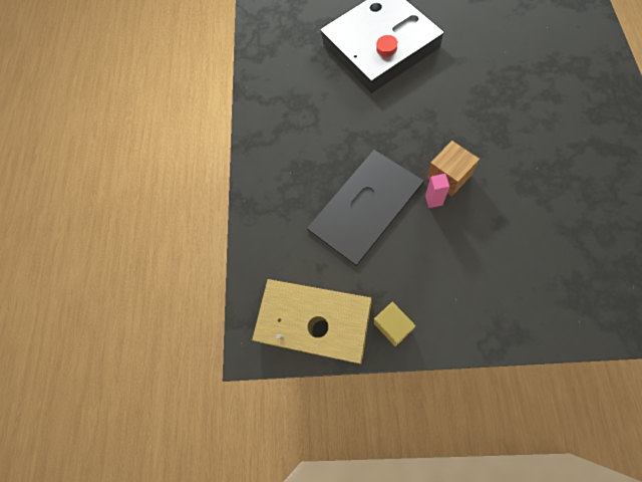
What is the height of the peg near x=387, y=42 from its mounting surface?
0.5 in
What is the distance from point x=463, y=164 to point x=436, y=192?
2.7 in
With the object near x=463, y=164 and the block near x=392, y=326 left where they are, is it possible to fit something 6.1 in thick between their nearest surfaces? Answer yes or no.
yes
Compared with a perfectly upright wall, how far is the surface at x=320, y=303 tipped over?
90°
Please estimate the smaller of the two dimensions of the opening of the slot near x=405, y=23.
0.9 in
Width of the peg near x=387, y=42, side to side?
1.6 in
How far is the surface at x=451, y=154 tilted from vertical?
90°
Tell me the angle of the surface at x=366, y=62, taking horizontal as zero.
0°
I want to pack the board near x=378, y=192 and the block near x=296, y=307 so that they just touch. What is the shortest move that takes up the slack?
2.2 in
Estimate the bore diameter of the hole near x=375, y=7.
1.0 in
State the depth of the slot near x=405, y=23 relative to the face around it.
0.3 in
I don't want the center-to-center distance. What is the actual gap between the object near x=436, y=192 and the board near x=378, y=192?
0.7 in
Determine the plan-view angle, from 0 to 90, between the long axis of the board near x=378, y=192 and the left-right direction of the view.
50°
